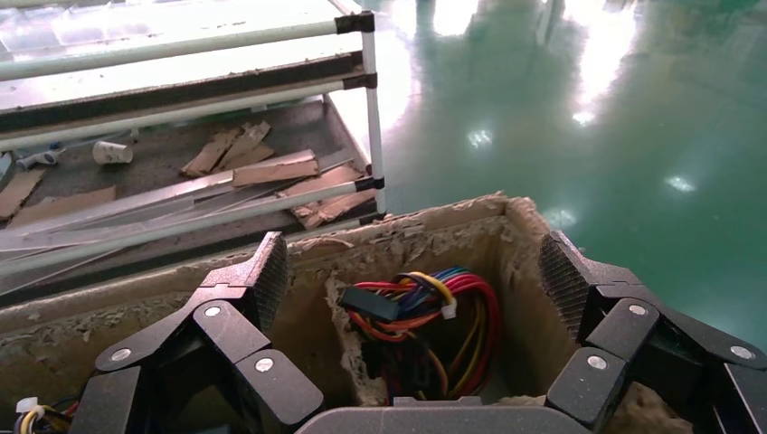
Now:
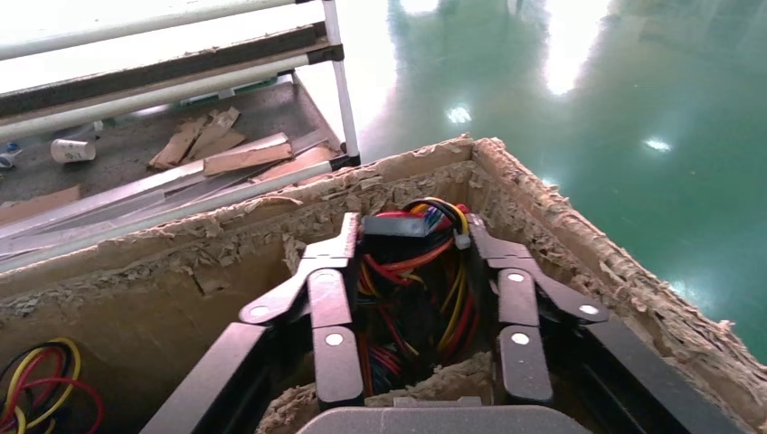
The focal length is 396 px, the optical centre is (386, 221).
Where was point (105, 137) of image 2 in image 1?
[142, 142]
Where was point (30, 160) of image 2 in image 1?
[72, 159]
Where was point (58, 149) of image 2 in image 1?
[99, 151]
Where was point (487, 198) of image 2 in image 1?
[517, 252]
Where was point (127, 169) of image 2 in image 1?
[160, 174]
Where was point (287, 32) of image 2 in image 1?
[326, 59]
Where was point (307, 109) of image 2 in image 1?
[335, 128]
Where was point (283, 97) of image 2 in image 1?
[313, 114]
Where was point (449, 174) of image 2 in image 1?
[483, 227]
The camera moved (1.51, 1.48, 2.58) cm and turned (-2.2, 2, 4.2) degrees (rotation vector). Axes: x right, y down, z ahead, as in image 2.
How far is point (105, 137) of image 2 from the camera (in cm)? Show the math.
Same point in image 1: (142, 142)
Lens distortion: small
Without the rotation = (142, 142) rotated by (2.2, -2, -4.2) degrees = (115, 143)
Parallax in x = 115 - 105 = 10 px
Pixels from centre = 115 - 386 = -271 px
Depth = (focal length * move right - pixels from centre * move ahead) / parallax = (396 * 1.51 - (-271) * 2.58) / 10 = (597.96 - (-699.18)) / 10 = 1297.14 / 10 = 129.7 cm
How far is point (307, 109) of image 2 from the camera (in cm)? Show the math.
Same point in image 1: (335, 128)
Lens distortion: small
Without the rotation = (335, 128) rotated by (2.2, -2, -4.2) degrees = (313, 116)
Parallax in y = 116 - 109 = 7 px, too small to triangulate
Depth: about 131.3 cm
